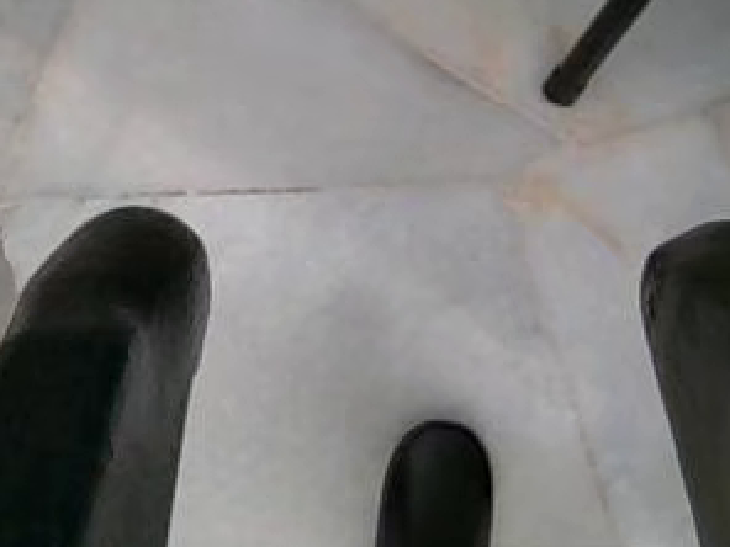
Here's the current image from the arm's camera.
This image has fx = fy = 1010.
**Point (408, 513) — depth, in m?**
About 0.613 m

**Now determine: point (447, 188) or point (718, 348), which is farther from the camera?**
Point (447, 188)

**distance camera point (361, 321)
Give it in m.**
About 0.660 m

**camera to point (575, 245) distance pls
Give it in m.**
About 0.663 m

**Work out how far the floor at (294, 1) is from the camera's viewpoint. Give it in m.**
About 0.669 m

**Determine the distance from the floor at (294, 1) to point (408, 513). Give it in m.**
About 0.341 m

